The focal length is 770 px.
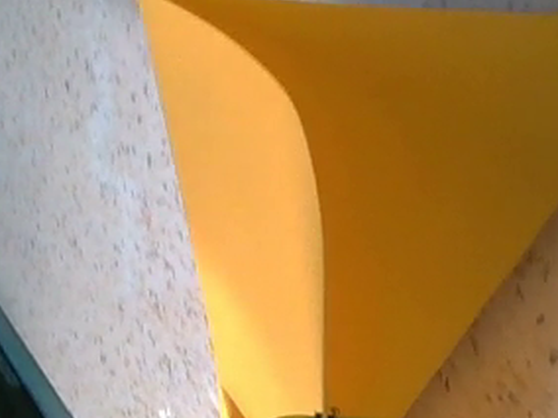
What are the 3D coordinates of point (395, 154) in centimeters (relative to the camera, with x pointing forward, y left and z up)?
(10.1, -1.6, 0.7)

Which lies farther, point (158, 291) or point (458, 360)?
point (158, 291)

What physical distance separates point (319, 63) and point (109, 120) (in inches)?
7.90

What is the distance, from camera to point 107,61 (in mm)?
278

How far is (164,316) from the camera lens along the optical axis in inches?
11.31

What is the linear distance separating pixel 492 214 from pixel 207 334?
16.4cm

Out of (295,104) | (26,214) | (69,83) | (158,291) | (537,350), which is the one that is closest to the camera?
(295,104)

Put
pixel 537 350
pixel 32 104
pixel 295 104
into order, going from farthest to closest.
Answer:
1. pixel 32 104
2. pixel 537 350
3. pixel 295 104

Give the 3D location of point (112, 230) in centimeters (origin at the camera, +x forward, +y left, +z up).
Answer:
(31.0, 6.6, -0.8)

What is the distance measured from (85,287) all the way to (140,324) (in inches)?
2.30

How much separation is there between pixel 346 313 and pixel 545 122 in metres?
0.04

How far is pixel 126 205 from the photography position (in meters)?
0.29

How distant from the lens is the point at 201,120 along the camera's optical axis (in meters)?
0.13

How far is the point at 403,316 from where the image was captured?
114 mm

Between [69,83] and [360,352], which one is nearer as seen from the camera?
[360,352]

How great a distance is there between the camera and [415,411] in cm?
17.6

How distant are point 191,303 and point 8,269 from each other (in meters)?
0.25

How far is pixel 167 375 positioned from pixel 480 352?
0.550 ft

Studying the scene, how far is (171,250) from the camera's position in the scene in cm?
26.7

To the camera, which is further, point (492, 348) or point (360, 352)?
point (492, 348)

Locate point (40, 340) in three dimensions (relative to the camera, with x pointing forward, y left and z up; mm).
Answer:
(446, 135, -74)

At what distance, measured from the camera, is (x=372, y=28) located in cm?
10.2

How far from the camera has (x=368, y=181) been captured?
10.1 centimetres
